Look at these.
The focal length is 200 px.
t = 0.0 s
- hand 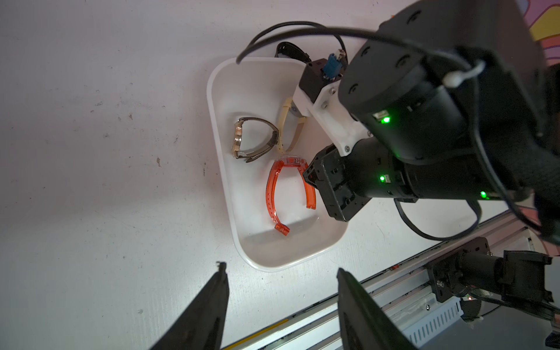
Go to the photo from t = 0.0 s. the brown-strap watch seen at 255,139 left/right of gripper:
left
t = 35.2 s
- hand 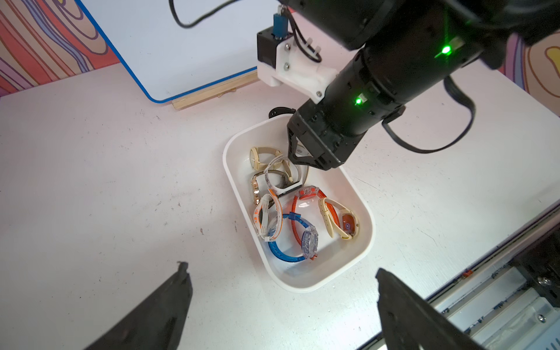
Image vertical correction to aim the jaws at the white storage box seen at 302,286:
down
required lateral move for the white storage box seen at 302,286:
right
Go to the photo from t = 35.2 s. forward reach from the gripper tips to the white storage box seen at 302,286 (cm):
9.5
